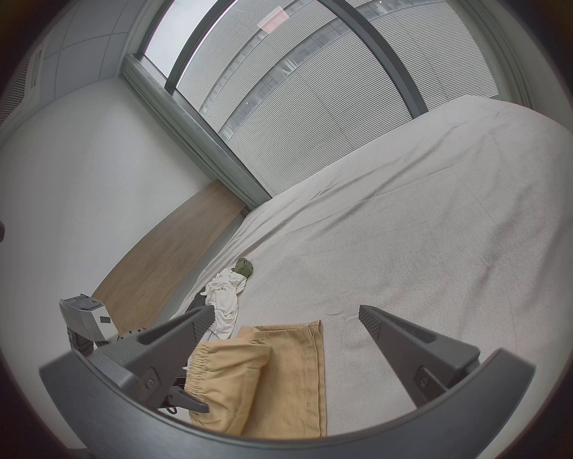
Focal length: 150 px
Question: Would you say the point at x=167, y=133 sits under 80 centimeters away from the camera?
[A] No
[B] Yes
Answer: [A]

Question: Which of the point at x=227, y=227 and the point at x=380, y=208 is at the front, depth-wise?
[A] the point at x=380, y=208
[B] the point at x=227, y=227
Answer: [A]

Question: Which is nearest the camera out of the point at x=413, y=316 and the point at x=381, y=305?
[A] the point at x=413, y=316
[B] the point at x=381, y=305
Answer: [A]

Question: Please tell me the depth of the point at x=183, y=132 as seen from the camera.
[A] 26.0 centimeters
[B] 110.3 centimeters
[C] 53.5 centimeters
[D] 12.6 centimeters
Answer: [B]

Question: Camera distance of the point at x=350, y=188?
[A] 73.9 centimeters
[B] 107.1 centimeters
[C] 51.0 centimeters
Answer: [C]

Question: how far the point at x=167, y=133 from the point at x=227, y=227
[A] 1031.1 centimeters
[B] 239.8 centimeters
[C] 115.7 centimeters
[D] 497.3 centimeters
Answer: [C]

